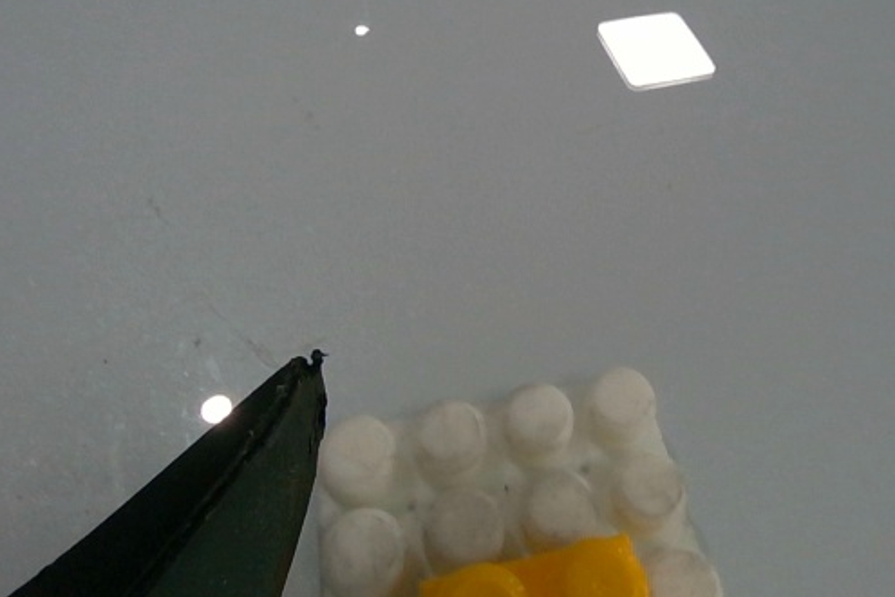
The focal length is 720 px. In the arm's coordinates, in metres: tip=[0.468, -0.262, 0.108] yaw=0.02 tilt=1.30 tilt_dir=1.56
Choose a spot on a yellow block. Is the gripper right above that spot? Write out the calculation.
Yellow block: at (534, 585)
Where the gripper would land: (504, 593)
Offset right in the image ≈ 0.008 m
Offset up in the image ≈ 0.004 m
Image right, in the arm's axes = (cos(yaw), sin(yaw)) = (cos(0.02), sin(0.02)) = (1.000, 0.020)
Image up, in the arm's axes = (-sin(yaw), cos(yaw)) = (-0.020, 1.000)
Move = offset right × image right + offset up × image up = 0.008 × (1.000, 0.020) + 0.004 × (-0.020, 1.000) = (0.008, 0.004) m
Goal = tip + move = (0.468, -0.262) + (0.008, 0.004) = (0.476, -0.258) m
Distance to move = √(0.008² + 0.004²) = 0.009 m
Lined up (within 0.02 m)? 0.009 < 0.02, so yes
